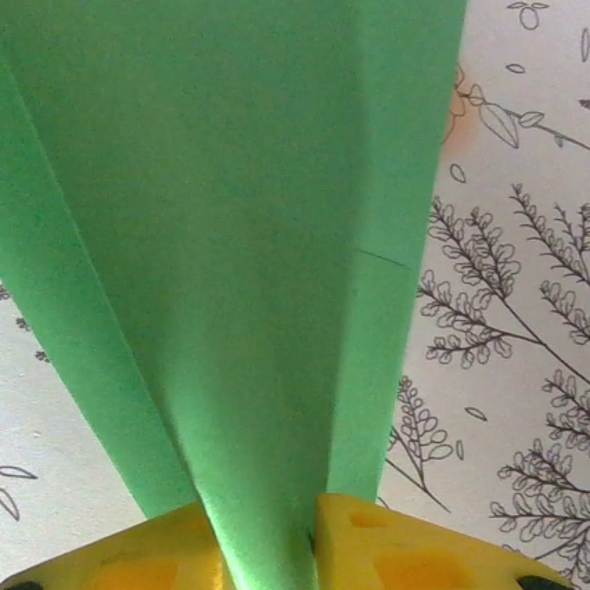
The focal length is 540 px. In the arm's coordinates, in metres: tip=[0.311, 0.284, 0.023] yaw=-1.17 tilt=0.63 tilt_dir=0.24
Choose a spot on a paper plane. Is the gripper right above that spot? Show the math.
Paper plane: at (223, 218)
Going straight down, the gripper lands at: (276, 521)
Error right in the image ≈ -0.009 m
Error up in the image ≈ 0.055 m
Image right, in the arm's axes = (cos(yaw), sin(yaw)) = (cos(-1.17), sin(-1.17)) = (0.390, -0.921)
Image up, in the arm's axes = (-sin(yaw), cos(yaw)) = (0.921, 0.390)
Move = error right × image right + error up × image up = -0.009 × (0.390, -0.921) + 0.055 × (0.921, 0.390) = (0.047, 0.030) m
New position = tip + move = (0.311, 0.284) + (0.047, 0.030) = (0.358, 0.314) m
Distance to move = √(0.047² + 0.030²) = 0.056 m
Lined up (within 0.02 m)? 0.056 ≥ 0.02, so no
